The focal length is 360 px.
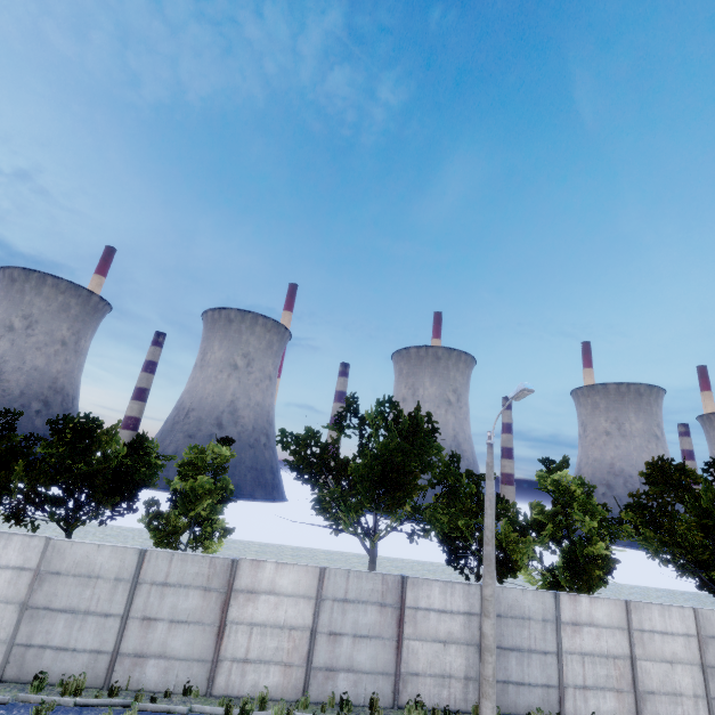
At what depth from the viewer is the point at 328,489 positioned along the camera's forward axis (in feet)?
56.4

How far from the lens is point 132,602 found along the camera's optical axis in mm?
11249

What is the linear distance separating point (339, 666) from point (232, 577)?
14.6 feet

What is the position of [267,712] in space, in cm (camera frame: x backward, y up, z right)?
(-1036, -1017, -257)

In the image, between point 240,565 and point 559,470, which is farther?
point 559,470

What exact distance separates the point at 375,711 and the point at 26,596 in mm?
11150

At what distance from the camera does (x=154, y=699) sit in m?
10.3

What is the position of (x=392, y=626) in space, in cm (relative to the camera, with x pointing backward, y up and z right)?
(-1226, -915, 119)

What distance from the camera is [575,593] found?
13647mm

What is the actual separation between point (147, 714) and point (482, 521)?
14139mm

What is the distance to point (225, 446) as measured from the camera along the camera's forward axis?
1870 centimetres

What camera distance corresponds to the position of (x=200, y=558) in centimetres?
1183

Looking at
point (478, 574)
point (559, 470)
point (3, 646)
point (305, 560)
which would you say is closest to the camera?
point (3, 646)

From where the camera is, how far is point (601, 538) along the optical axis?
1645cm

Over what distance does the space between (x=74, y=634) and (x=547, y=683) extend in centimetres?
1532

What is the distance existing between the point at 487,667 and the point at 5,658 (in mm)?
14088

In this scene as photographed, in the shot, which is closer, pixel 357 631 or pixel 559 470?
pixel 357 631

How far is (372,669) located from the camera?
38.7ft

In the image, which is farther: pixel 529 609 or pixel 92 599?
pixel 529 609

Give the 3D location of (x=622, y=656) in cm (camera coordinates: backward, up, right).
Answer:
(-1314, -1086, 953)

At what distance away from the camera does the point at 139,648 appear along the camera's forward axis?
11.0m

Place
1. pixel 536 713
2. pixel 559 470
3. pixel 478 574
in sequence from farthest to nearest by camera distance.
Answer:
pixel 478 574
pixel 559 470
pixel 536 713

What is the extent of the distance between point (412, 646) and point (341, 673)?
2441 millimetres
